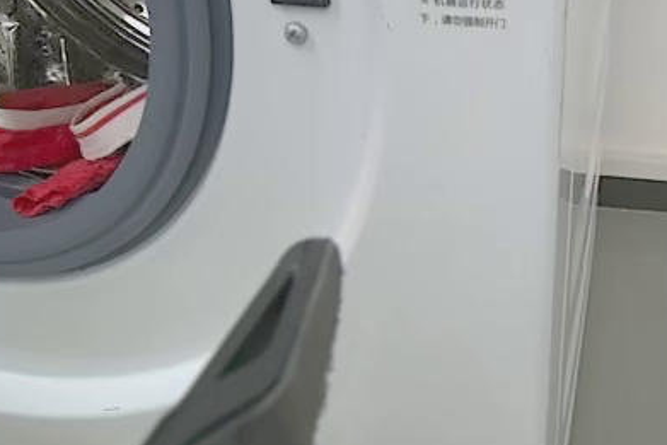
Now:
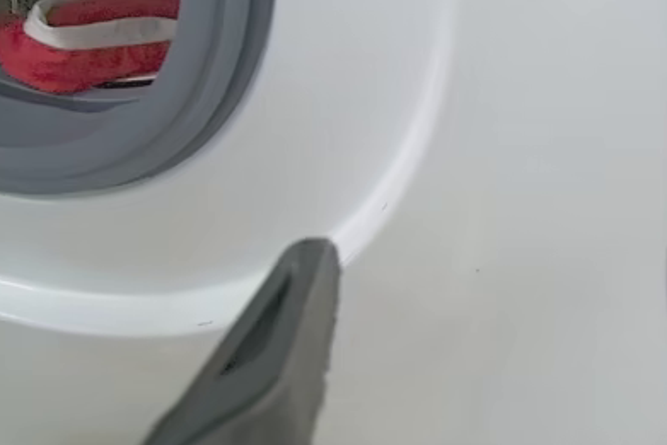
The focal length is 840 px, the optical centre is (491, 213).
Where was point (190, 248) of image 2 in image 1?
[107, 336]
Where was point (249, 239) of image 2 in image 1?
[167, 335]
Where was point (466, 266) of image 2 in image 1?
[364, 376]
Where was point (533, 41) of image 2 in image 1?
[438, 199]
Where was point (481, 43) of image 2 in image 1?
[396, 195]
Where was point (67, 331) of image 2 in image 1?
out of view
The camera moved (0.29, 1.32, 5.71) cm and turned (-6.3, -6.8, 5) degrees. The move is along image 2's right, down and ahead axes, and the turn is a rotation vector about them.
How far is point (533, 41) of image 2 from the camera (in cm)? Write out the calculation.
Same point in image 1: (438, 199)
Lens distortion: small
Corrected for the turn = (438, 199) rotated by (6.3, 6.8, -5) degrees = (533, 106)
Shift in y = 106 - 41 = 65 px
Pixels from centre = 106 - 213 = -107 px
Depth = (focal length * move down - pixels from centre * move ahead) / shift = (840 * 1.32 - (-107) * 5.71) / 65 = (1108.8 - (-610.97)) / 65 = 1719.77 / 65 = 26.5 cm
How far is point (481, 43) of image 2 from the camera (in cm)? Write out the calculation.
Same point in image 1: (396, 195)
Lens distortion: small
Corrected for the turn = (396, 195) rotated by (6.3, 6.8, -5) degrees = (490, 106)
Shift in y = 106 - 43 = 63 px
Pixels from centre = 106 - 213 = -107 px
Depth = (focal length * move down - pixels from centre * move ahead) / shift = (840 * 1.32 - (-107) * 5.71) / 63 = (1108.8 - (-610.97)) / 63 = 1719.77 / 63 = 27.3 cm
